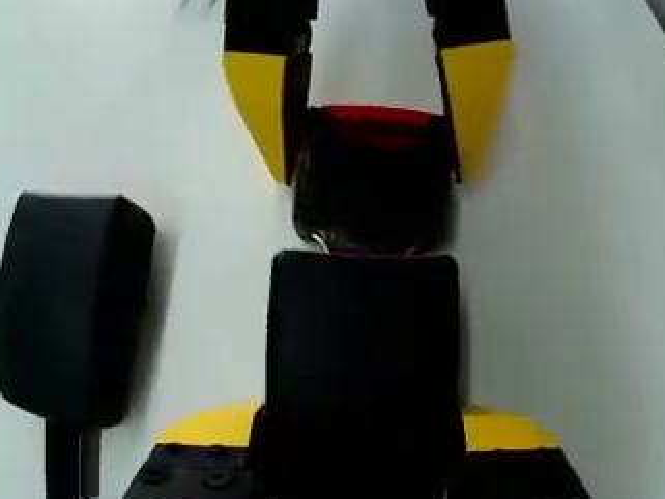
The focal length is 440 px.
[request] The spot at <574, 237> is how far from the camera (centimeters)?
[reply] Approximately 13.9 cm
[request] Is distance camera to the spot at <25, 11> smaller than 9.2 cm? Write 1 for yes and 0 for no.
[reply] 0
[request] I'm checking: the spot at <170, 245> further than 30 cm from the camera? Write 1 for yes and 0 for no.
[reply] 0
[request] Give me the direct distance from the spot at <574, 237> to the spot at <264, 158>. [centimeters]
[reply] Approximately 11.2 cm
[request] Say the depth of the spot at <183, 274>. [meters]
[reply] Approximately 0.141 m
